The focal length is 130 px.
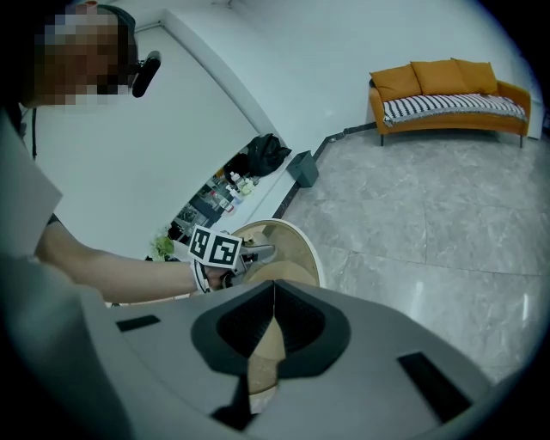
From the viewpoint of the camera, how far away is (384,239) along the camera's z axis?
0.586 m

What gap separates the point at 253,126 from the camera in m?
1.153

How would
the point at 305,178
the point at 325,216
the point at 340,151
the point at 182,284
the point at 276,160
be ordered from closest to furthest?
1. the point at 182,284
2. the point at 325,216
3. the point at 276,160
4. the point at 305,178
5. the point at 340,151

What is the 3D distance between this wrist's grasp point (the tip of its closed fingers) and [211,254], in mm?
157

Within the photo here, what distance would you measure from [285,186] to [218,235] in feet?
3.641

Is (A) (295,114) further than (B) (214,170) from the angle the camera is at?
Yes

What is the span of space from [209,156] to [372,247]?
4.239 feet

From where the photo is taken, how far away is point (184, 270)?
221mm

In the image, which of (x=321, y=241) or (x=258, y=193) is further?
(x=258, y=193)

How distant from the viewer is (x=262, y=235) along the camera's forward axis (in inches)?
14.66

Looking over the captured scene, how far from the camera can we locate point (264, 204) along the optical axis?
1.103 metres

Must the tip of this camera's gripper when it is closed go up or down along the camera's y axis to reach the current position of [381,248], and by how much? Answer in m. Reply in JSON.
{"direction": "down", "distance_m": 0.109}

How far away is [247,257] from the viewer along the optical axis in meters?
0.298

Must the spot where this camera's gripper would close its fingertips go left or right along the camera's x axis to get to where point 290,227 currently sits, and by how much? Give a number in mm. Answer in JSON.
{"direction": "right", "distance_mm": 57}

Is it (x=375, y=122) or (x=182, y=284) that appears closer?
(x=182, y=284)

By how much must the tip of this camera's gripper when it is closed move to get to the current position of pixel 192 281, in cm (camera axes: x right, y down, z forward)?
(-15.8, 7.4, 11.6)

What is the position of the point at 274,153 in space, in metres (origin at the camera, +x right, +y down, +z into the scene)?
(-0.001, -0.544, 1.020)

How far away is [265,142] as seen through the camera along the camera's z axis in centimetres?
95.8

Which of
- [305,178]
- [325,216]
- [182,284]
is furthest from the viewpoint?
[305,178]

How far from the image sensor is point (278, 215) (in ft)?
4.001

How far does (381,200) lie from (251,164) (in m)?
1.085

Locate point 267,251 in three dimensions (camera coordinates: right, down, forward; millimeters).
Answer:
(-18, 87, 337)

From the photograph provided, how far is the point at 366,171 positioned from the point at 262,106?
3.593 ft

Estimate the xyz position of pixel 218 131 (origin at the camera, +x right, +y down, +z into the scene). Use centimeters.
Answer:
(-47.8, -74.1, 94.3)

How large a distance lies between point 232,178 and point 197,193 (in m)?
0.323

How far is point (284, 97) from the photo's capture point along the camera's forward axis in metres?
1.124

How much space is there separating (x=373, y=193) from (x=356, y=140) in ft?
3.518
